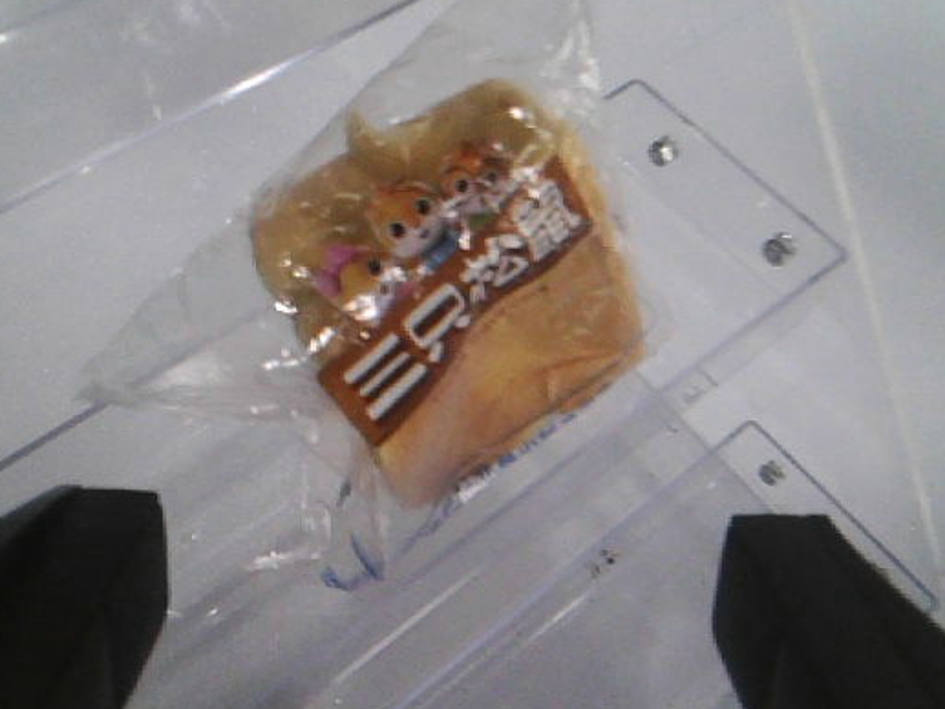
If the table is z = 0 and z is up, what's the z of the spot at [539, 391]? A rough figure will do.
13 cm.
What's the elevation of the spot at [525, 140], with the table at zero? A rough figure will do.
18 cm.
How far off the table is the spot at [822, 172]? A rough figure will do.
0 cm.
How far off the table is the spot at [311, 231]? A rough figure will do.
17 cm.
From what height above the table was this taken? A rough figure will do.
31 cm.
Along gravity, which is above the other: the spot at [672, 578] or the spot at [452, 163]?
The spot at [452, 163].
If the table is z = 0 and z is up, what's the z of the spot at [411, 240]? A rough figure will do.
17 cm.
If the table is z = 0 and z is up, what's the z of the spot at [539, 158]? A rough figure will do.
18 cm.
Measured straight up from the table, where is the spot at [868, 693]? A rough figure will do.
23 cm.
